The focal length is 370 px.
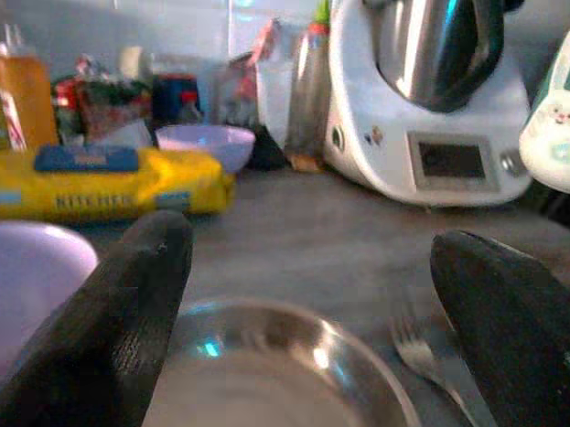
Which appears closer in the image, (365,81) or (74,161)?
(74,161)

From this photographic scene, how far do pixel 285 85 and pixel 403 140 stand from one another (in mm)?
235

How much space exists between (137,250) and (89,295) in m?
0.014

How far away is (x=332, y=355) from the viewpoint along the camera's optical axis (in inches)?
8.20

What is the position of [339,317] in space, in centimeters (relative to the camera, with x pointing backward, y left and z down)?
(-27.2, -4.0, 7.6)

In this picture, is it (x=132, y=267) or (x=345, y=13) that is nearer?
(x=132, y=267)

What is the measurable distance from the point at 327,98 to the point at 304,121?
5.8 cm

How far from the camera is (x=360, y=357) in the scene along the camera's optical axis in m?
0.200

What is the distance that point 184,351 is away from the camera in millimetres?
210

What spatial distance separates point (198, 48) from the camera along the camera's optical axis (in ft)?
2.090

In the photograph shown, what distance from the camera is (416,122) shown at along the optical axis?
0.502 m

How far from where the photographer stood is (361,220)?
17.43 inches

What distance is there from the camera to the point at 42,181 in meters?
0.331

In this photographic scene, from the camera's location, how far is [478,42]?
1.410 feet

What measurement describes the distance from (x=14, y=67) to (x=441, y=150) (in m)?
0.527

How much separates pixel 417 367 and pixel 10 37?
1.753ft

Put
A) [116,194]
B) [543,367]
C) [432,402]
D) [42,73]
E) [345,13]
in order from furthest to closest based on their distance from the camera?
[345,13] → [42,73] → [116,194] → [432,402] → [543,367]

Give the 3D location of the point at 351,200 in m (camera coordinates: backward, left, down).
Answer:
(-0.503, -0.091, -0.018)

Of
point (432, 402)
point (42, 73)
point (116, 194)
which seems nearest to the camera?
point (432, 402)

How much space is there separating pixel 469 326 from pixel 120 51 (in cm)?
67.8

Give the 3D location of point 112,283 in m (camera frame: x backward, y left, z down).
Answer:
(-0.065, 0.030, 0.012)

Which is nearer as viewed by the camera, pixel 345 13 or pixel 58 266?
pixel 58 266

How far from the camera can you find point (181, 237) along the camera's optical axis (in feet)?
0.303
